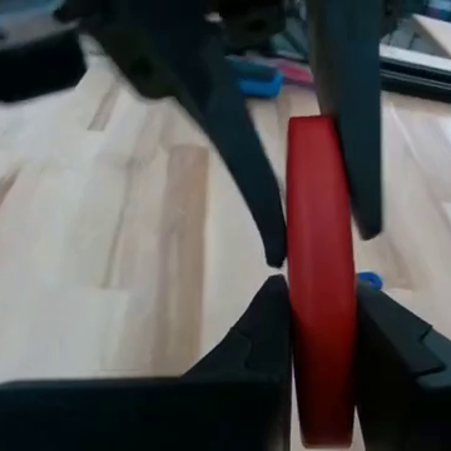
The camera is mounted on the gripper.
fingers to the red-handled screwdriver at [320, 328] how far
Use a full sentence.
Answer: The red-handled screwdriver at [320, 328] lies roughly 3.0 cm from the fingertips.
